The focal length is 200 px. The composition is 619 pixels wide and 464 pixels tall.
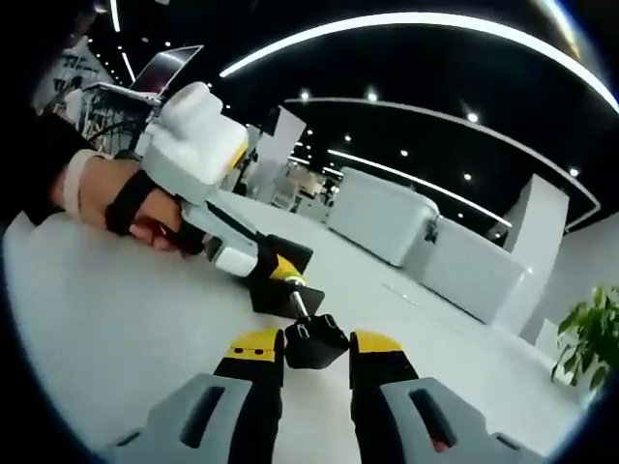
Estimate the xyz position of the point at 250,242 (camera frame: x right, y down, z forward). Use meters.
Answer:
(-0.055, 0.007, 0.160)

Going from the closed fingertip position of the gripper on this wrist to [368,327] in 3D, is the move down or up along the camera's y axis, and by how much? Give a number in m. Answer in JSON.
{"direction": "down", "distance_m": 0.050}

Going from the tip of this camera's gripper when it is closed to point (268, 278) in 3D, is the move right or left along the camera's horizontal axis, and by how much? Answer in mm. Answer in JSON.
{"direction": "left", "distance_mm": 51}

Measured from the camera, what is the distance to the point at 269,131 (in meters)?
1.754

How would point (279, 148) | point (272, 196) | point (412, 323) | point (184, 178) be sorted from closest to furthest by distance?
point (184, 178), point (412, 323), point (272, 196), point (279, 148)

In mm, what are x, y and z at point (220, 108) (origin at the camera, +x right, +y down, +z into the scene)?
(-68, -86, 109)

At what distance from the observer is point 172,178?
106 mm

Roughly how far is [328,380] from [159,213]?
167mm

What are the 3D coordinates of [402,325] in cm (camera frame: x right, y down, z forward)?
(11.7, 12.8, 24.7)

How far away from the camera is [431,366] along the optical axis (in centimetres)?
16.1

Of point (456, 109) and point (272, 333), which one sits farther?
point (456, 109)

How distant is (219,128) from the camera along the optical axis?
0.373ft

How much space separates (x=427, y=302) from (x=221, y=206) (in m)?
0.490

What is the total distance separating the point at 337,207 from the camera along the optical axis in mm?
863

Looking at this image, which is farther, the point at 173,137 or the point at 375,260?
the point at 375,260

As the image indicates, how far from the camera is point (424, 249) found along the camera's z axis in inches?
27.64

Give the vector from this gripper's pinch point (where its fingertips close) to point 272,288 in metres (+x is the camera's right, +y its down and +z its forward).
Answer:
(-0.047, -0.013, 0.023)

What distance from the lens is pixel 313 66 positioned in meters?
2.550

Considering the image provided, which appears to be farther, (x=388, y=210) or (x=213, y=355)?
(x=388, y=210)

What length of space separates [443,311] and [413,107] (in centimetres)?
298.2

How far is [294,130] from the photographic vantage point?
163.85 inches

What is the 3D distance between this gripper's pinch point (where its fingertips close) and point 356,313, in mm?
113

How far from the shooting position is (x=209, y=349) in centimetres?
9.0

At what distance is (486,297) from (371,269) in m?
0.428

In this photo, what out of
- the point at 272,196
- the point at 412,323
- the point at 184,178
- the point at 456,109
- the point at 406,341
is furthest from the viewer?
the point at 272,196

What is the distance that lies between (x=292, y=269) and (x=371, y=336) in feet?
0.340

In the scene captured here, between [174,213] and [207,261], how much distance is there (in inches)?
2.84
